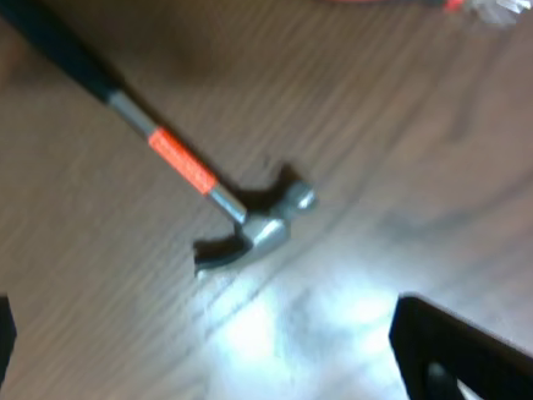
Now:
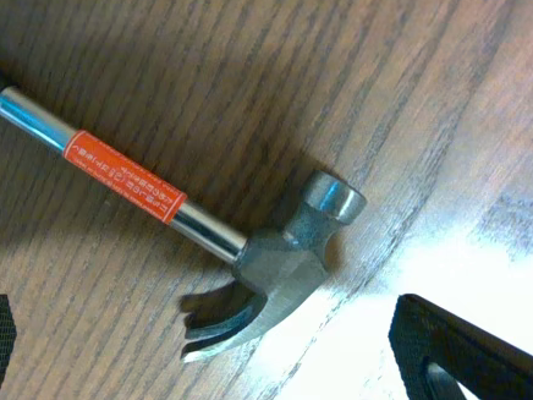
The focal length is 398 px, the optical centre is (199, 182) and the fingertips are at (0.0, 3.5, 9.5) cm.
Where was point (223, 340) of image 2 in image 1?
[219, 268]
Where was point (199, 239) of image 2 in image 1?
[220, 206]
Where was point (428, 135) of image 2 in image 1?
[360, 169]
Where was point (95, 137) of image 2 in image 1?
[168, 132]
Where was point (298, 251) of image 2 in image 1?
[277, 223]
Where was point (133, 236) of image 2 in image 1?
[176, 196]
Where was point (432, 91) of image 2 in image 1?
[366, 145]
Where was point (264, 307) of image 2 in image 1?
[248, 253]
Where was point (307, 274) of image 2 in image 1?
[278, 237]
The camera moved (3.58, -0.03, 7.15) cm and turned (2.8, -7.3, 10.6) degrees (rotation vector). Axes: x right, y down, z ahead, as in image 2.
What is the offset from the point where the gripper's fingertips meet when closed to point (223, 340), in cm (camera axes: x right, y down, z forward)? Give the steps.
In image 1: (219, 268)
Lens distortion: small
Corrected for the turn = (219, 268) rotated by (-2.8, 7.3, -10.6) degrees = (289, 280)
Shift in x = 289 − 223 = 66 px
Pixels from centre = 289 − 199 = 90 px
Depth = (focal length × move right − pixels from centre × move ahead) ÷ shift = (398 × 3.58 − 90 × 7.15) ÷ 66 = (1424.84 − 643.5) ÷ 66 = 781.34 ÷ 66 = 11.8 cm
Right of the camera = (x − centre x) × depth ÷ focal length = (223 − 199) × 11.8 ÷ 398 = 0.7 cm
Down from the camera = (y − centre y) × depth ÷ focal length = (340 − 182) × 11.8 ÷ 398 = 4.7 cm
From the fingertips = (right, down, depth) − fingertips = (0.7, 4.7, 11.8) − (0.0, 3.5, 9.5) = (0.7, 1.2, 2.3) cm
Between the fingers? no
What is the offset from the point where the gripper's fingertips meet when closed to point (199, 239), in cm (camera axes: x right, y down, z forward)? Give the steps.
In image 1: (220, 206)
Lens distortion: small
Corrected for the turn = (220, 206) rotated by (-2.8, 7.3, -10.6) degrees = (277, 217)
Shift in x = 277 − 199 = 78 px
Pixels from centre = 277 − 199 = 78 px
Depth = (focal length × move right − pixels from centre × move ahead) ÷ shift = (398 × 3.58 − 78 × 7.15) ÷ 78 = (1424.84 − 557.7) ÷ 78 = 867.14 ÷ 78 = 11.1 cm
Right of the camera = (x − centre x) × depth ÷ focal length = (199 − 199) × 11.1 ÷ 398 = 0.0 cm
Down from the camera = (y − centre y) × depth ÷ focal length = (239 − 182) × 11.1 ÷ 398 = 1.6 cm
From the fingertips = (right, down, depth) − fingertips = (0.0, 1.6, 11.1) − (0.0, 3.5, 9.5) = (0.0, -1.9, 1.6) cm
Between the fingers? no
